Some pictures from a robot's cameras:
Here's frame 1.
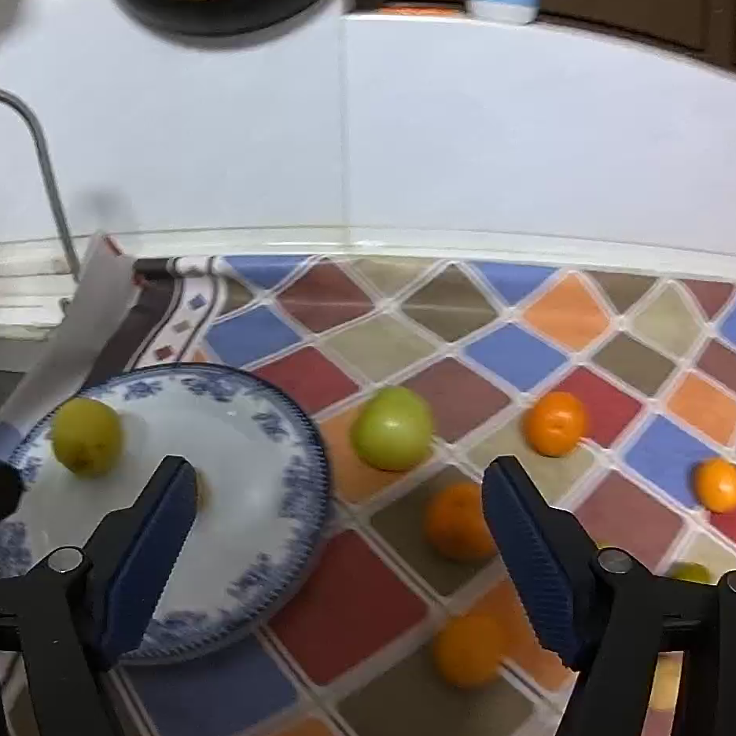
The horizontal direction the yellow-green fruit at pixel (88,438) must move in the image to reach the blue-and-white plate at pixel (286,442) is right.
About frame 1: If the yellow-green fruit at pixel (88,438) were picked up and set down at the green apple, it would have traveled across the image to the right.
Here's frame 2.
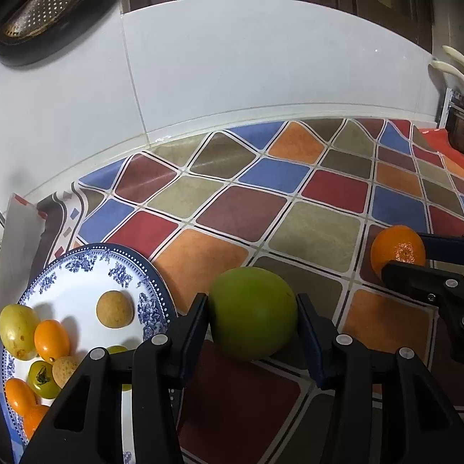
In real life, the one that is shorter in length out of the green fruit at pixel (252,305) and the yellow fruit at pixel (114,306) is the yellow fruit.
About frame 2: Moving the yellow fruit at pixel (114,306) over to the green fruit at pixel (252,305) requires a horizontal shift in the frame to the right.
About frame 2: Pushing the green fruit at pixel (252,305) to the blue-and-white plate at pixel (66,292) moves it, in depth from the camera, farther
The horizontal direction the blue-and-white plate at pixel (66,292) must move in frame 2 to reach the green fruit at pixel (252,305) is right.
